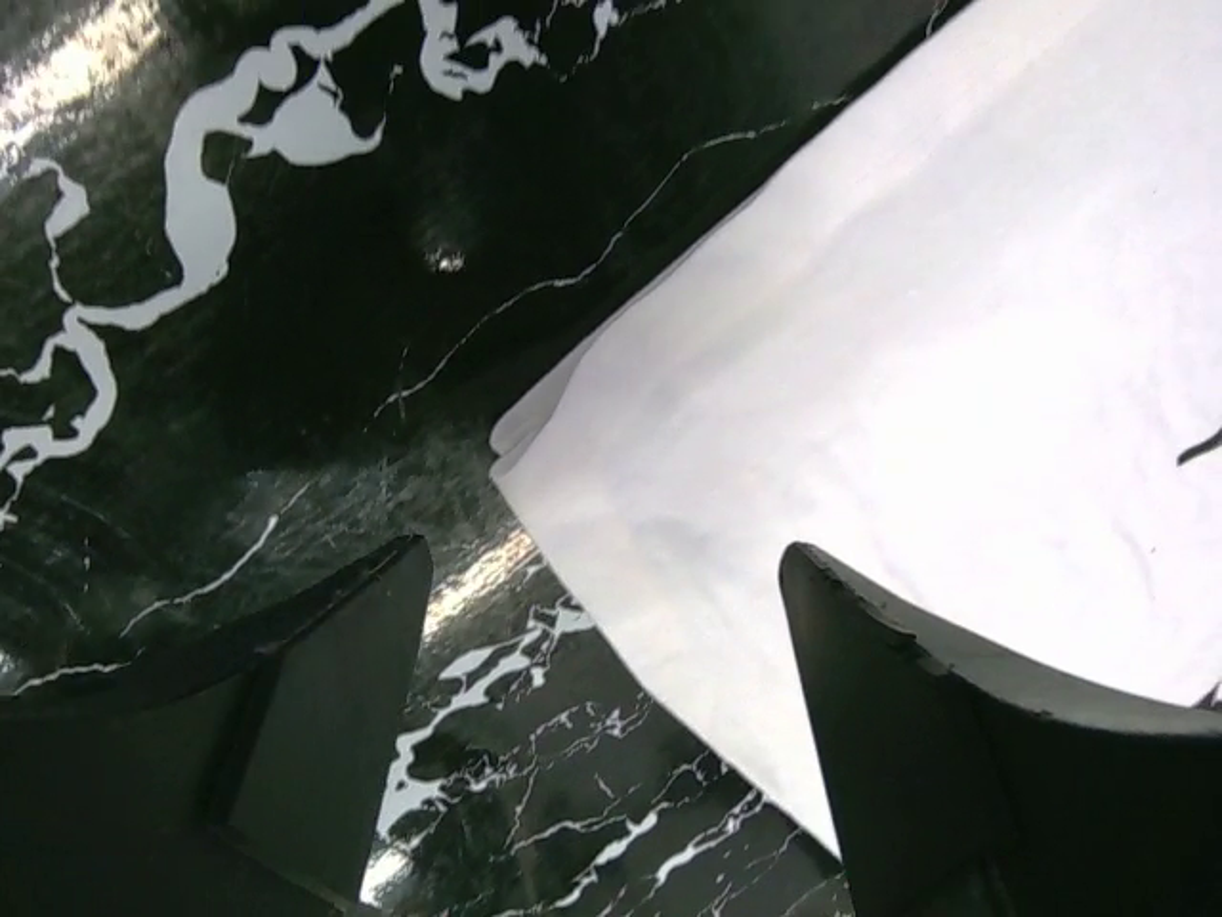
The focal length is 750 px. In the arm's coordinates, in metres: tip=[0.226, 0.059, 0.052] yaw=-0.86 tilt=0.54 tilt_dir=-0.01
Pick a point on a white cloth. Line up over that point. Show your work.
White cloth: pixel (936, 367)
Where the gripper would land: (541, 467)
Offset right in the image ≈ 0.120 m
Offset up in the image ≈ 0.013 m
Image right, in the arm's axes = (cos(yaw), sin(yaw)) = (cos(-0.86), sin(-0.86)) = (0.652, -0.758)
Image up, in the arm's axes = (-sin(yaw), cos(yaw)) = (0.758, 0.652)
Move = offset right × image right + offset up × image up = 0.120 × (0.652, -0.758) + 0.013 × (0.758, 0.652) = (0.088, -0.082) m
Target = tip + move = (0.226, 0.059) + (0.088, -0.082) = (0.314, -0.023) m
Distance to move = √(0.088² + (-0.082)²) = 0.120 m
Already lined up (within 0.02 m)? 0.120 ≥ 0.02, so no
